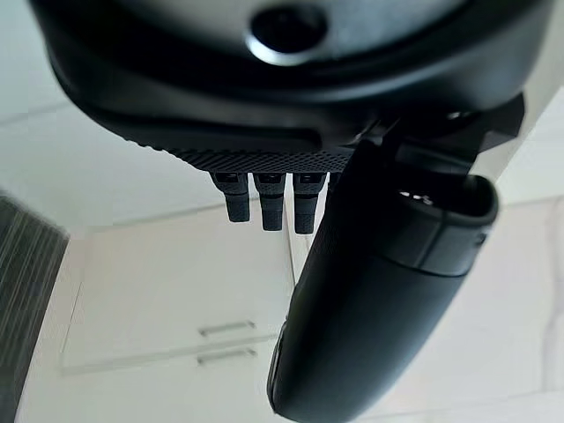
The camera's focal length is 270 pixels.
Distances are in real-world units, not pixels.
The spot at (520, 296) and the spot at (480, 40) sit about 1064 millimeters from each other.
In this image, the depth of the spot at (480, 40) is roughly 41 millimeters.
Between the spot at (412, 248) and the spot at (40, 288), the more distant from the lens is the spot at (40, 288).
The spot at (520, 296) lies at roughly 821 millimeters from the camera.
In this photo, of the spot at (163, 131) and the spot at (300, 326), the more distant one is the spot at (300, 326).
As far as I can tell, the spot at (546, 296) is 808 millimeters from the camera.
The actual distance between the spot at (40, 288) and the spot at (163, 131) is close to 1090 millimeters.
